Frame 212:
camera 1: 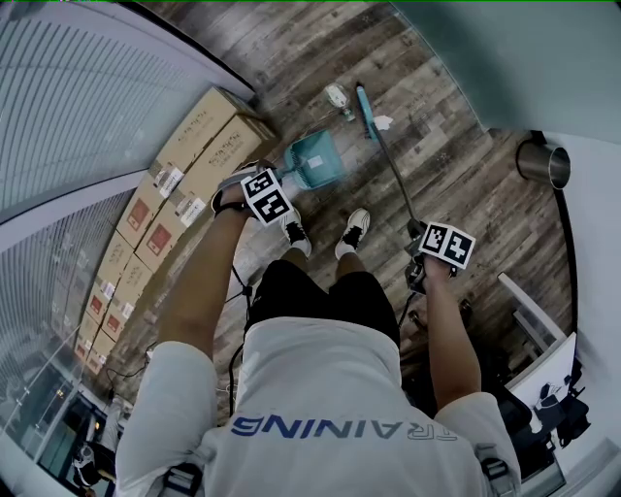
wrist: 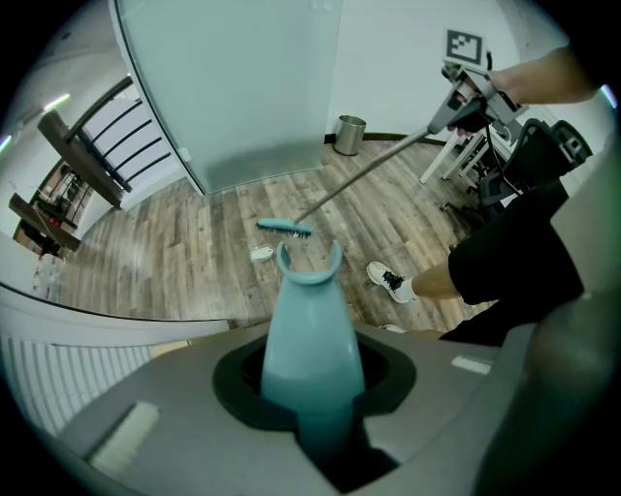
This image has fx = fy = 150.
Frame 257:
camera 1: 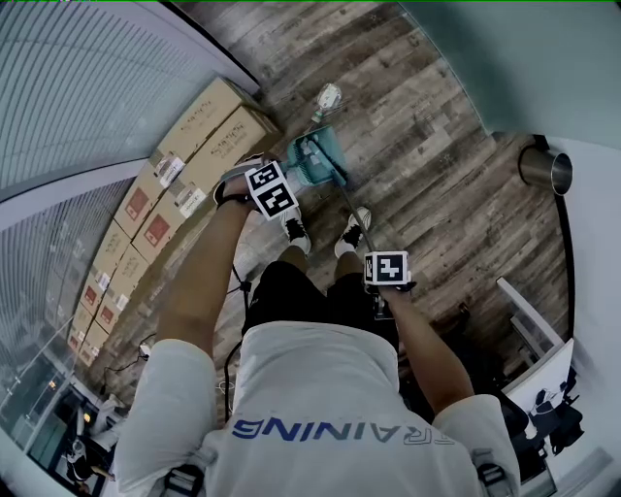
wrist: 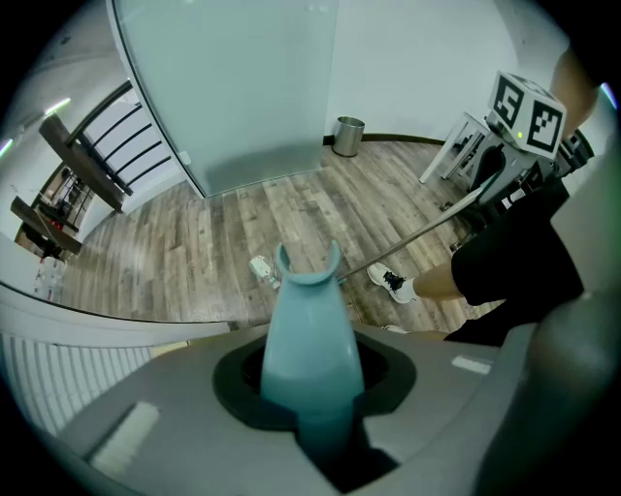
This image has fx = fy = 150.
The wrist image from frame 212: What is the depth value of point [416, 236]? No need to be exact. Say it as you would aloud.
eighty-seven centimetres
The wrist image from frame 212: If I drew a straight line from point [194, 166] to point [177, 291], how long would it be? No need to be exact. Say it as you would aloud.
seventy-six centimetres
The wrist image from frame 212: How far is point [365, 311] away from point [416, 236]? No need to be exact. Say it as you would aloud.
sixty-three centimetres
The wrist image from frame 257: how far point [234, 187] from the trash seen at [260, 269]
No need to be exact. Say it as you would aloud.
sixty-six centimetres
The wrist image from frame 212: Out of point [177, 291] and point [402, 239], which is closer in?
point [177, 291]
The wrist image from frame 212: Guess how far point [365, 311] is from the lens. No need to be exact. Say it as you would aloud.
sixty-seven centimetres
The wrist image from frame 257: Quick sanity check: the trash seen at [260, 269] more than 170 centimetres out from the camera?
no
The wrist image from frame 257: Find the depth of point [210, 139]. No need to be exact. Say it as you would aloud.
fifty-nine centimetres
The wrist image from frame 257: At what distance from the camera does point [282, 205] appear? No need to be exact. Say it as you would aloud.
ninety-one centimetres
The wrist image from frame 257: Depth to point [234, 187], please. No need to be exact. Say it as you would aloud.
ninety-five centimetres
